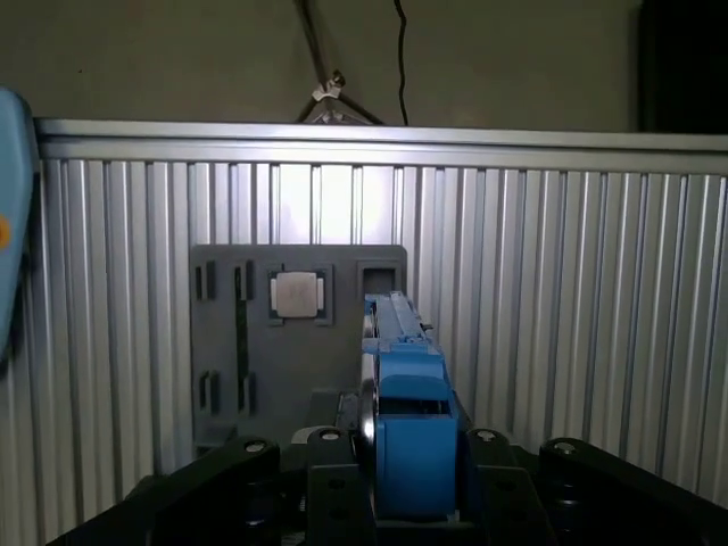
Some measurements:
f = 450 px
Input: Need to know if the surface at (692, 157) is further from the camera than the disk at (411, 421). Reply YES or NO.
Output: YES
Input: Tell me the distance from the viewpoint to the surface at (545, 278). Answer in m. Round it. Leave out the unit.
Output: 0.44
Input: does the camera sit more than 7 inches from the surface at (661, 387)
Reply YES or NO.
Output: YES
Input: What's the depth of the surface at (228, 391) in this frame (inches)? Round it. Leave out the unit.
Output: 17
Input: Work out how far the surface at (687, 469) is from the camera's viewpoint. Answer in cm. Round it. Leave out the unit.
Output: 46
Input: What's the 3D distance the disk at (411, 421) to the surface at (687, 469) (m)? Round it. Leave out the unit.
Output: 0.50
